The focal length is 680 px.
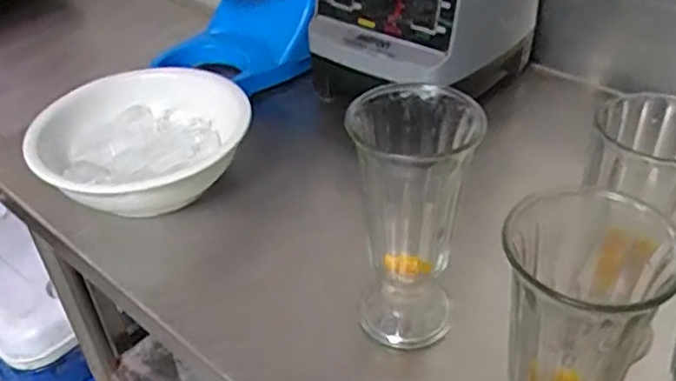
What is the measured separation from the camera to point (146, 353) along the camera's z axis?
1.016 meters

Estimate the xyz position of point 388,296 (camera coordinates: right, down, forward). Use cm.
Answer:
(4.0, 8.3, 53.4)

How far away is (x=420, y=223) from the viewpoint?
1.481ft

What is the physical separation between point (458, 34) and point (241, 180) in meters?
0.273

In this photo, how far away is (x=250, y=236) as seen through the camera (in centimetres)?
63.6

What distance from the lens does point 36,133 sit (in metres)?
0.677

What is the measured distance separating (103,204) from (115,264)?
5.8 cm

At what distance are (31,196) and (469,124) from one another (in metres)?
0.546

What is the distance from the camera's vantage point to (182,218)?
65.6 centimetres

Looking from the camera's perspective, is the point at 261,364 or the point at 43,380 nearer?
the point at 261,364

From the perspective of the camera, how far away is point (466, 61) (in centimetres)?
72.7

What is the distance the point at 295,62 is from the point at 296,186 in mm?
209

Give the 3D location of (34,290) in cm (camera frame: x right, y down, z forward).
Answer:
(-49.3, 16.2, 109.7)

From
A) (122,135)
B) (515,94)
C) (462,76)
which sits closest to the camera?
(122,135)

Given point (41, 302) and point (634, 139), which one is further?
point (41, 302)

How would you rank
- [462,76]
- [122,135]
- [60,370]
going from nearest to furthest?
1. [122,135]
2. [462,76]
3. [60,370]

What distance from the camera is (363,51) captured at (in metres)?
0.737

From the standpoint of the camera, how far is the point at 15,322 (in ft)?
3.639

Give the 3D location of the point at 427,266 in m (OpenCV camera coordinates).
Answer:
(0.063, 0.054, 0.479)

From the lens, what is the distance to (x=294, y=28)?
84.8 centimetres

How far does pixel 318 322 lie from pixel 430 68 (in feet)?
1.020

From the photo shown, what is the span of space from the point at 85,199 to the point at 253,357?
8.35 inches

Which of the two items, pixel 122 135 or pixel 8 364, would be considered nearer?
pixel 122 135
